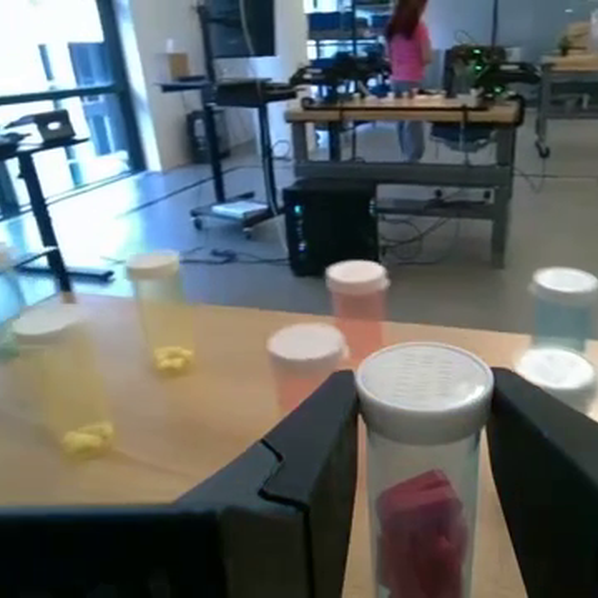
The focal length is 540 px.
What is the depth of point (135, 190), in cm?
481.2
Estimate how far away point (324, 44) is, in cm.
486.9
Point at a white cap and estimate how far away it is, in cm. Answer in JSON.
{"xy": [426, 382], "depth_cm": 10.1}
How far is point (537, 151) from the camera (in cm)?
523.1
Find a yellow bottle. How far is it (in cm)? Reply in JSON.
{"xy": [153, 268], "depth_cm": 25.9}
